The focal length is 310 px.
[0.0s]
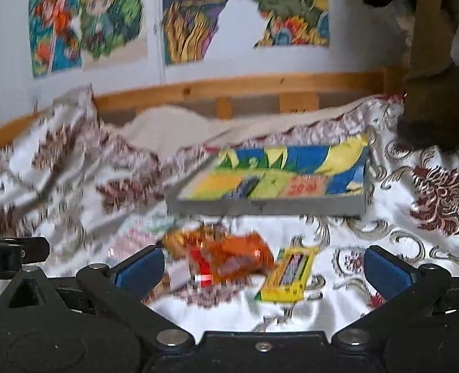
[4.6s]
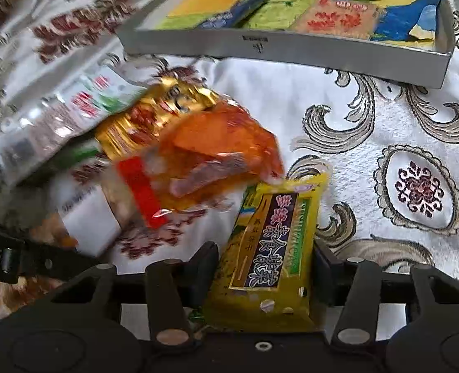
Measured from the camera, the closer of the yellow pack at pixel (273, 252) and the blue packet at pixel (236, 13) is the yellow pack.
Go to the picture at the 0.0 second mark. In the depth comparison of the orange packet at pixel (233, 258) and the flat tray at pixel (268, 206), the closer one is the orange packet.
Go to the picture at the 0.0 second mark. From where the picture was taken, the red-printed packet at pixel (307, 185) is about 0.51 m away.
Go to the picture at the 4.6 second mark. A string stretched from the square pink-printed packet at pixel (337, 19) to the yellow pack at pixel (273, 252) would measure 0.24 m.
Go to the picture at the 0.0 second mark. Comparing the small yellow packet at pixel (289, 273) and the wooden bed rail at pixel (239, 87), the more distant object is the wooden bed rail.
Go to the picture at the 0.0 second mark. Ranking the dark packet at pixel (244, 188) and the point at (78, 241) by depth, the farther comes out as the dark packet at pixel (244, 188).
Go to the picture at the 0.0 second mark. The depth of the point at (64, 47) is 0.92 m.
